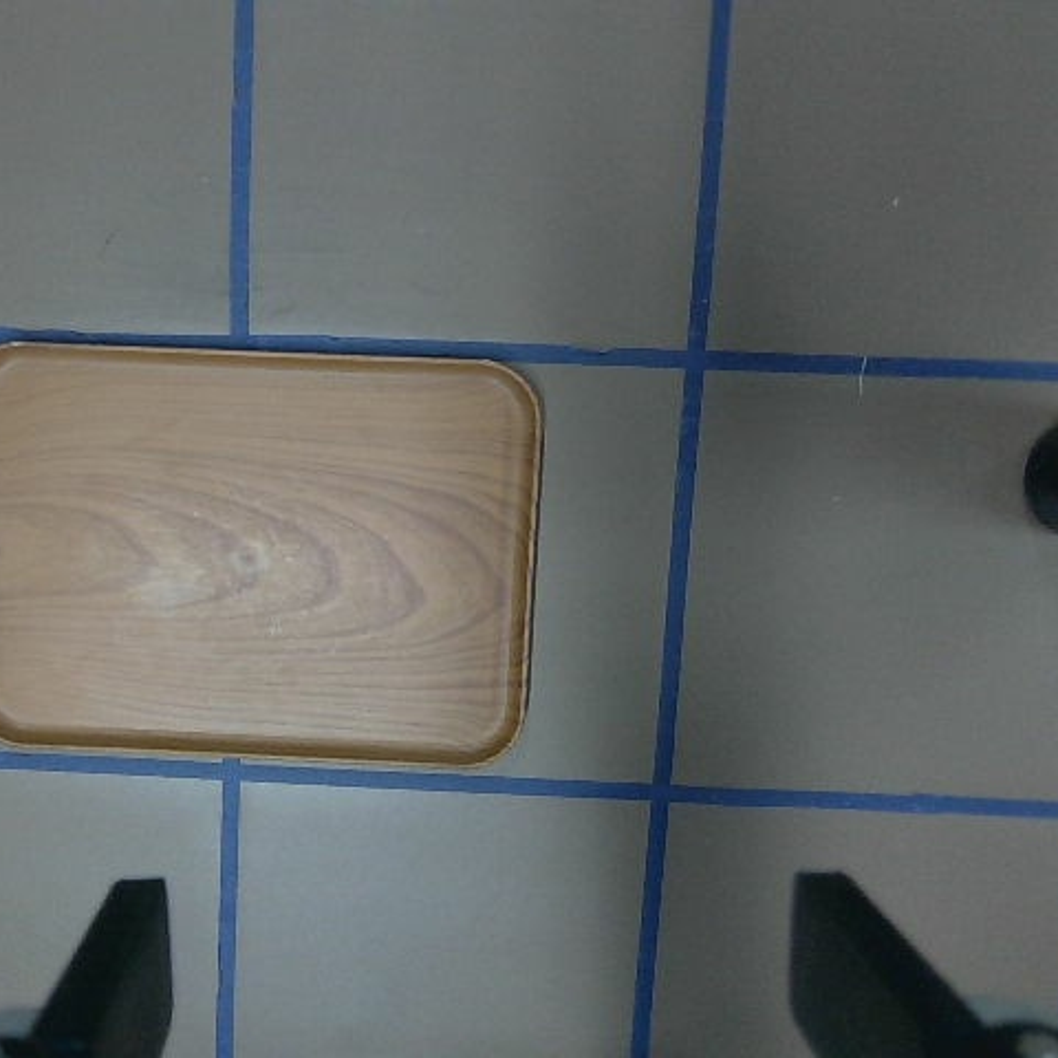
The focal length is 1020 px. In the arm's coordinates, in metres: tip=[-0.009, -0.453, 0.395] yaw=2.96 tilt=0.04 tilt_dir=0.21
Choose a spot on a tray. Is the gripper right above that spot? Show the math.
Tray: at (239, 552)
Spot straight below the gripper: (446, 548)
Offset right in the image ≈ -0.114 m
Offset up in the image ≈ -0.002 m
Image right, in the arm's axes = (cos(yaw), sin(yaw)) = (cos(2.96), sin(2.96)) = (-0.984, 0.181)
Image up, in the arm's axes = (-sin(yaw), cos(yaw)) = (-0.181, -0.984)
Move = offset right × image right + offset up × image up = -0.114 × (-0.984, 0.181) + (-0.002) × (-0.181, -0.984) = (0.113, -0.019) m
Target = tip + move = (-0.009, -0.453) + (0.113, -0.019) = (0.104, -0.472) m
Length of the move = √(0.113² + (-0.019)²) = 0.115 m
Lined up (within 0.02 m)? 0.115 ≥ 0.02, so no
